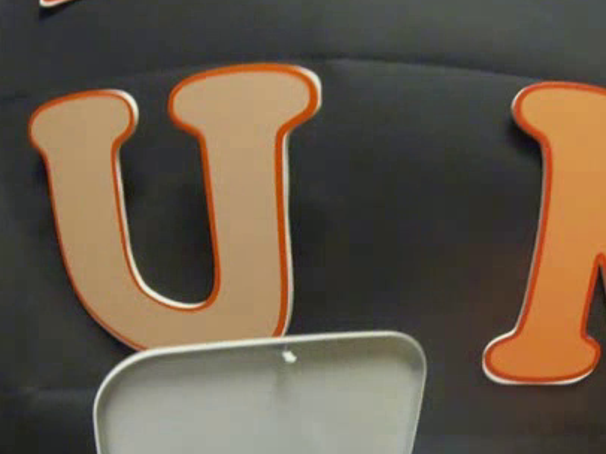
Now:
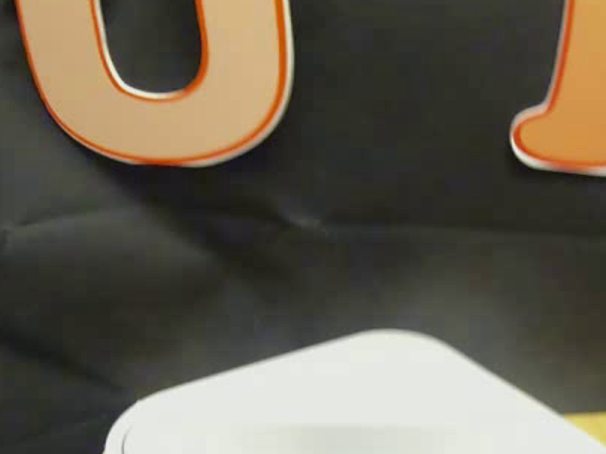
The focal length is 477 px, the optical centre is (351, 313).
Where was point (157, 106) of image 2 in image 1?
[174, 314]
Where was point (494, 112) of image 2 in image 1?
[469, 334]
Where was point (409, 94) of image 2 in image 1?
[394, 320]
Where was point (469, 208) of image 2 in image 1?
[444, 415]
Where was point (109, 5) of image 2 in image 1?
[132, 201]
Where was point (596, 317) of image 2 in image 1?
out of view
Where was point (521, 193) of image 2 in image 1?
[493, 404]
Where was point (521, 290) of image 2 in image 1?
out of view
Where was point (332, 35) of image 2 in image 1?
[328, 264]
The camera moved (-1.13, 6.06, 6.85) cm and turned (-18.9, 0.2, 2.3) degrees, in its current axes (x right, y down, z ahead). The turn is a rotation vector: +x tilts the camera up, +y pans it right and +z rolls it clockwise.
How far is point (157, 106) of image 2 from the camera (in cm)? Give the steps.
Match in image 1: (174, 314)
Lens distortion: too large to triangulate
Depth by eye ≈ 34.2 cm
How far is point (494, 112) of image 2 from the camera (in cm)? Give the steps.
Match in image 1: (469, 334)
Lens distortion: too large to triangulate
Depth by eye ≈ 33.8 cm
